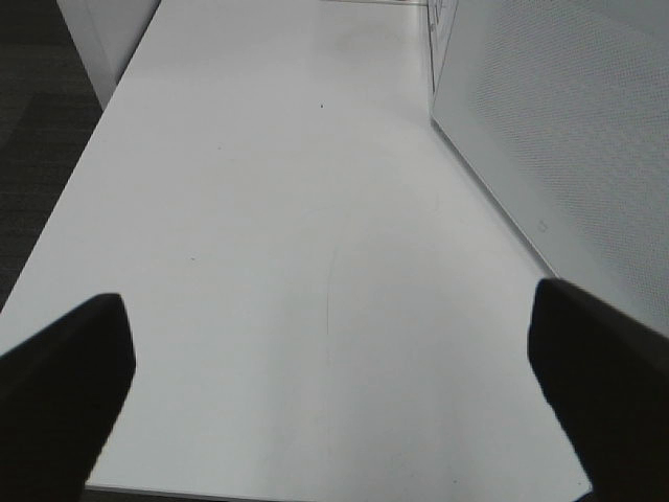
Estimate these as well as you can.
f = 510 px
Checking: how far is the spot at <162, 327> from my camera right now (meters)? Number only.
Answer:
0.394
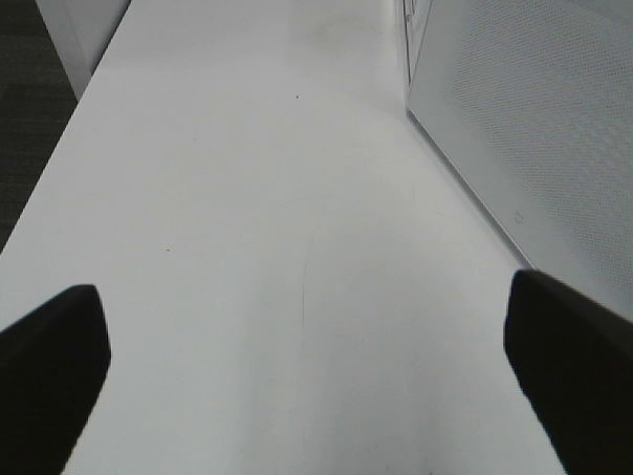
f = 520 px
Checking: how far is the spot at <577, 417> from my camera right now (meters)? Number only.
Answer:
0.099
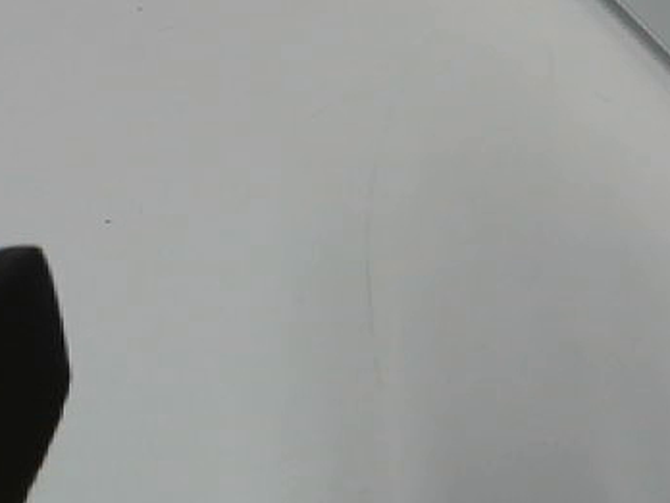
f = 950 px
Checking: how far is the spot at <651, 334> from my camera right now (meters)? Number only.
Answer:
0.386
